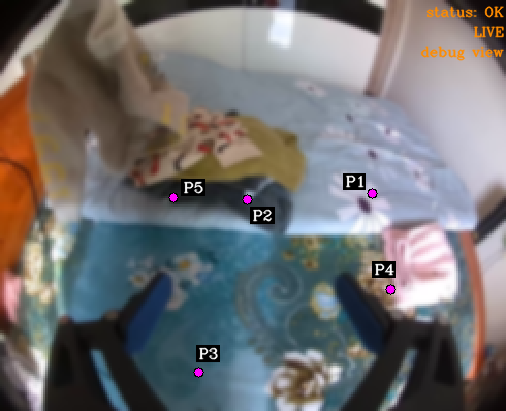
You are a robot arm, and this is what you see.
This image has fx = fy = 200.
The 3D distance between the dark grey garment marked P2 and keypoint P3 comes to 0.41 m.
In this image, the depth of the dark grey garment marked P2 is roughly 0.44 m.
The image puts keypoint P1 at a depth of 0.52 m.
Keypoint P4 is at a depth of 0.42 m.
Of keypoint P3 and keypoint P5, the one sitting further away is keypoint P5.
